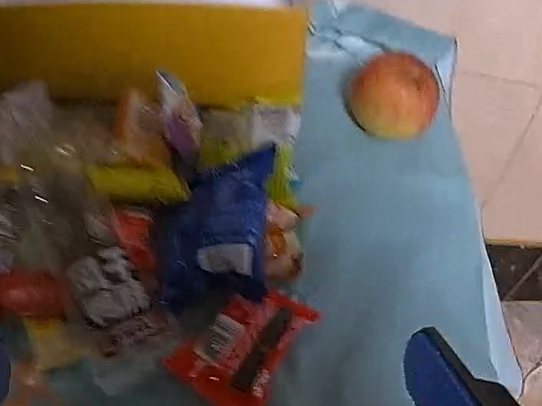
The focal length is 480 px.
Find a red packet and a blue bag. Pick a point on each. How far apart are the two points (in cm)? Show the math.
Red packet: pixel (241, 351), depth: about 26.5 cm
Blue bag: pixel (216, 236), depth: about 27.9 cm
Gap across the image: about 6.8 cm
Depth gap = 27.9 - 26.5 = 1.4 cm
Total distance = sqrt(gap across the image^2 + depth gap^2) = sqrt(6.8^2 + 1.4^2) = 6.9 cm
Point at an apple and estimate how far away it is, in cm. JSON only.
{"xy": [395, 95], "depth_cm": 35.9}
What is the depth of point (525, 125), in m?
0.66
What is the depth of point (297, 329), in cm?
27.7
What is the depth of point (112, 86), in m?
0.41
